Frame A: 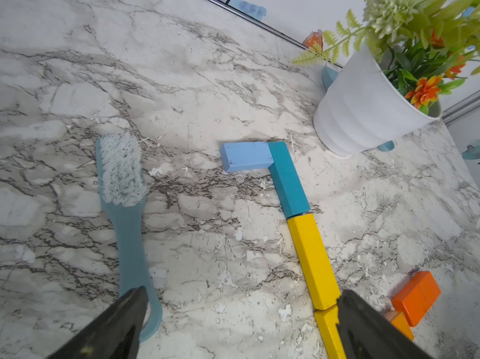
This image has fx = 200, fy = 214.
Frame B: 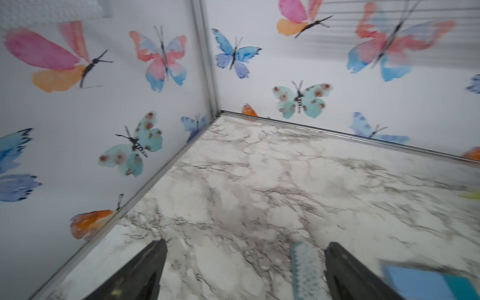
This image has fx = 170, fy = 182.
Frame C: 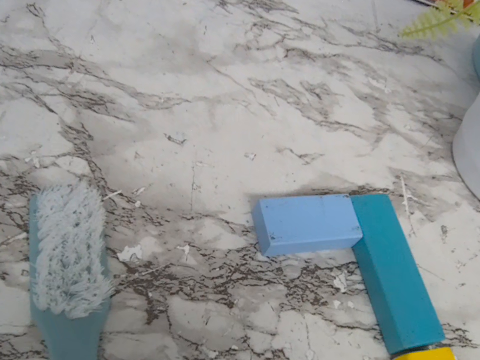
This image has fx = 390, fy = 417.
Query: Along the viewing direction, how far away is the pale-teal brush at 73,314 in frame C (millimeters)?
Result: 171
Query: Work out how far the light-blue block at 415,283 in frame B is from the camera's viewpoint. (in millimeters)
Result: 207
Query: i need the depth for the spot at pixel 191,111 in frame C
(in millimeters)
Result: 271
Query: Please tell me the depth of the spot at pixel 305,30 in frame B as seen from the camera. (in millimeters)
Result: 361
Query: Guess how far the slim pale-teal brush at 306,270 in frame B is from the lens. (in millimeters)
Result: 223
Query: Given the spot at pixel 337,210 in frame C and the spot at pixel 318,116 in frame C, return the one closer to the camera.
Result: spot at pixel 337,210 in frame C
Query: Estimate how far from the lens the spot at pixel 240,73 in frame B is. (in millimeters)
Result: 480
